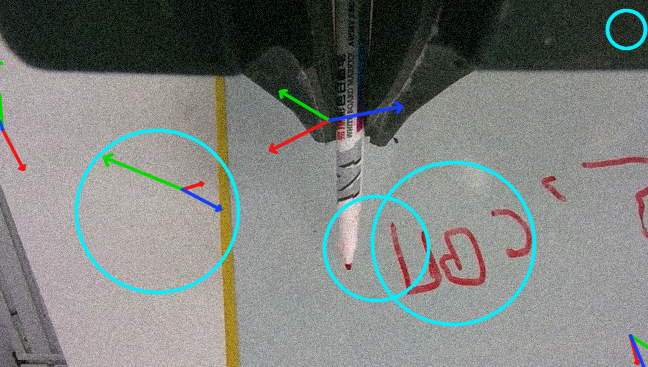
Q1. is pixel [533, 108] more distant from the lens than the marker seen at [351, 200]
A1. Yes

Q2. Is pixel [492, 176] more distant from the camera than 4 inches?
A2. Yes

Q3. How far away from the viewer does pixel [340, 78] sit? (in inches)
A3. Approx. 4.6 inches

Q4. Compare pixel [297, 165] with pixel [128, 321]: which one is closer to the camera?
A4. Pixel [297, 165]

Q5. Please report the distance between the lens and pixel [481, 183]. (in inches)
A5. Approx. 7.6 inches

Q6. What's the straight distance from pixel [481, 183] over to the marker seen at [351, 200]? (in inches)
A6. Approx. 3.3 inches

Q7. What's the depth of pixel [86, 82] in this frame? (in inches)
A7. Approx. 12.7 inches

